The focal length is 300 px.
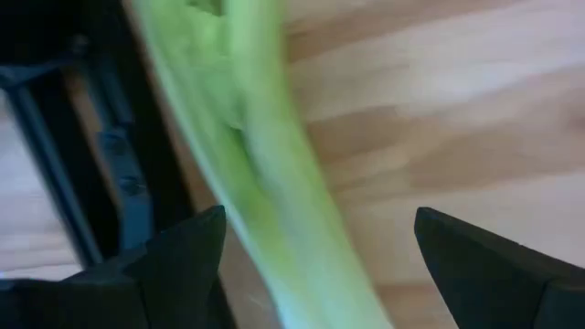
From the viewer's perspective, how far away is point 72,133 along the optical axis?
0.151 meters

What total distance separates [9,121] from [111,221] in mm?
82

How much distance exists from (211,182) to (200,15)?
73mm

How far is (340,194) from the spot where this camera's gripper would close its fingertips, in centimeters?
4.2

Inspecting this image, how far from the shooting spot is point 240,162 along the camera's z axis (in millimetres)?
135

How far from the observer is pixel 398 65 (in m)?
0.125

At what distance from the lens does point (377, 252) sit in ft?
0.507

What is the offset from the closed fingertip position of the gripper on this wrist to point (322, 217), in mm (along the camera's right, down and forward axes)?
(2, 4, 27)

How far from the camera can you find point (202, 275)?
3.40 inches

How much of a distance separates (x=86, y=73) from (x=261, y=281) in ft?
0.441

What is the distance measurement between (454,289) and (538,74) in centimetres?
9.2

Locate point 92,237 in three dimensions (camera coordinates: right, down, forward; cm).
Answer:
(-10.6, 3.6, 15.4)

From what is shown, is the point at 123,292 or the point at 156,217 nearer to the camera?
the point at 123,292

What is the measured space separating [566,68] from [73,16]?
201 mm

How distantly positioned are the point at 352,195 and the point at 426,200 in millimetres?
35

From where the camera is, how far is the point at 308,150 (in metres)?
0.134

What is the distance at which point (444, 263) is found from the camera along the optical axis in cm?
8.9

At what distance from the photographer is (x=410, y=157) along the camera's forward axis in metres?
0.136

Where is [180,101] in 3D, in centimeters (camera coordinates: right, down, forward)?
(-5.2, -3.0, 13.3)

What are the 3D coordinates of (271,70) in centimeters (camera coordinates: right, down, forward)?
(-1.0, -4.2, 12.7)

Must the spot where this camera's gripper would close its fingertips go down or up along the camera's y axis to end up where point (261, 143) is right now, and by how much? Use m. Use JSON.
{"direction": "up", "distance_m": 0.030}

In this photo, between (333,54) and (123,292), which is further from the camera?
(333,54)

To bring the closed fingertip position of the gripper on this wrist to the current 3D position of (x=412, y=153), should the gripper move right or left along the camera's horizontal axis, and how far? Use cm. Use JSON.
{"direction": "right", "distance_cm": 4.4}

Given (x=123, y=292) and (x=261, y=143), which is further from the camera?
(x=261, y=143)

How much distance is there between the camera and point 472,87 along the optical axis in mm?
121
